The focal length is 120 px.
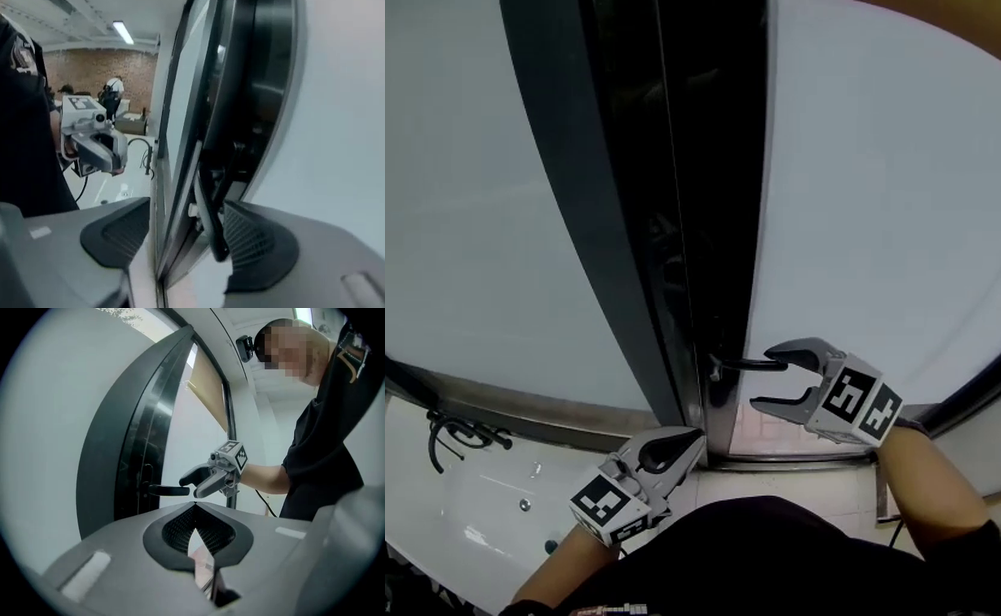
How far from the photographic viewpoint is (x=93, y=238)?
4.2cm

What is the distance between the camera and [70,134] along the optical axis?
14.2 centimetres

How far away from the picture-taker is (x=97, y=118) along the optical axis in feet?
0.63

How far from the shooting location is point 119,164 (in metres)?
0.15

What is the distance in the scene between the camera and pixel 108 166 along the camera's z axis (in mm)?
141

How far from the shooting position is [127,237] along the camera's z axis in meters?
0.07

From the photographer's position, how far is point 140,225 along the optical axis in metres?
0.09

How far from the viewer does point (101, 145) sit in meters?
0.15

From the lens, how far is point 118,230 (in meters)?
0.06
